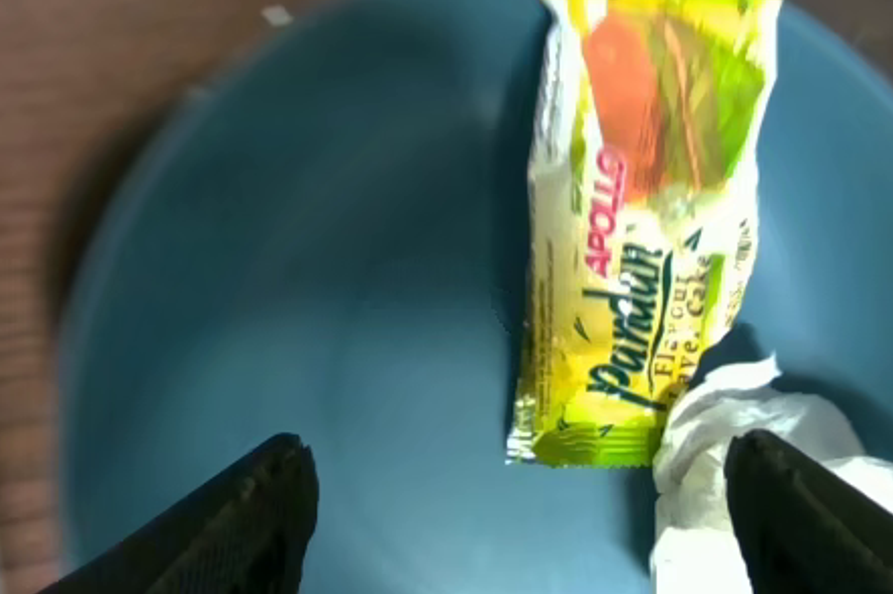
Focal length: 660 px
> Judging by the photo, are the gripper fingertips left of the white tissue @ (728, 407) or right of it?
Left.
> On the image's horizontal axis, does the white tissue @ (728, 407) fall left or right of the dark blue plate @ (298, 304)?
Right.
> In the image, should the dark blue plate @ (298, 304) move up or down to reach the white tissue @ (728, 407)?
Down.
